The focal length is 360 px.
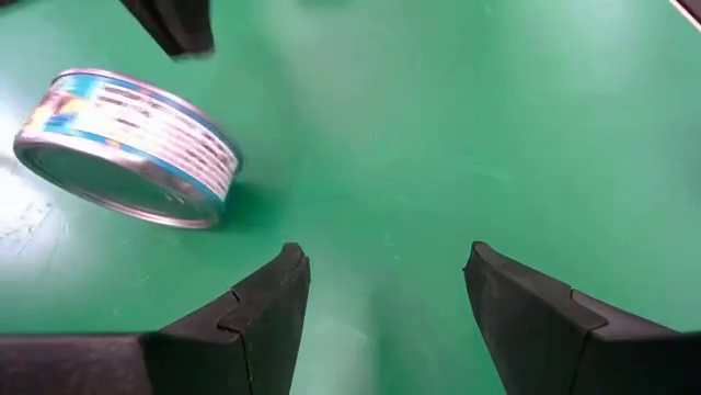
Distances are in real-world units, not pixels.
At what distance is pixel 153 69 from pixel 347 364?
0.278 meters

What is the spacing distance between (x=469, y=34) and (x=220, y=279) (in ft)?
0.659

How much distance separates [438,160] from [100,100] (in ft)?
0.488

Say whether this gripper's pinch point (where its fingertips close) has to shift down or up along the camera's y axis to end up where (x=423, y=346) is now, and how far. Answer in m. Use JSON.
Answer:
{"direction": "down", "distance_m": 0.039}

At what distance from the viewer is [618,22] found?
191 millimetres

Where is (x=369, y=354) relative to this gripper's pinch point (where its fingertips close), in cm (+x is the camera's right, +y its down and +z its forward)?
(-0.4, 4.4, 3.5)

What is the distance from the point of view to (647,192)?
146 mm

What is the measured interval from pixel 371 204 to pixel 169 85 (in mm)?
202

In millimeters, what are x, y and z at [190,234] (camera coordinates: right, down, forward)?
(-92, 19, 198)

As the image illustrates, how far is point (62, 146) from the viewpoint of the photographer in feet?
0.434

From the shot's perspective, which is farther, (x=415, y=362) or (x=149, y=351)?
(x=415, y=362)

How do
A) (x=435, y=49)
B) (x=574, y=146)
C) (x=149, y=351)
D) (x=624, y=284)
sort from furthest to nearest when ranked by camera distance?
(x=435, y=49)
(x=574, y=146)
(x=624, y=284)
(x=149, y=351)

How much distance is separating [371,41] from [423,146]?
95 mm

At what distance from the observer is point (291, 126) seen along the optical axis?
0.217 metres

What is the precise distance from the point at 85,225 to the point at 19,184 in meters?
0.093

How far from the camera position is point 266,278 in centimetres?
8.1

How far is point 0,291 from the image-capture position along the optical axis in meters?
0.215

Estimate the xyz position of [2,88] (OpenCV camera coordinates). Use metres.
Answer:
(-0.344, -0.110, 0.345)

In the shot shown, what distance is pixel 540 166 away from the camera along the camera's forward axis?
164 mm

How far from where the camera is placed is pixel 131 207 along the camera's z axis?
186 mm

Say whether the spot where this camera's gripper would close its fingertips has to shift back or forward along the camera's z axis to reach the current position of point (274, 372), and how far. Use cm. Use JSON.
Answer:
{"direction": "back", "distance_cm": 3.6}

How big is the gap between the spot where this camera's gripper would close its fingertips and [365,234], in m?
0.061

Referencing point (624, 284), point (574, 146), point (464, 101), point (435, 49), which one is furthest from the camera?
point (435, 49)

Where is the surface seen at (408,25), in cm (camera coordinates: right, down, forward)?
(3.6, -11.5, 23.3)

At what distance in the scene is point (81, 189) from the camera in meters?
0.173

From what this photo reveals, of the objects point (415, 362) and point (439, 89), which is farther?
point (439, 89)
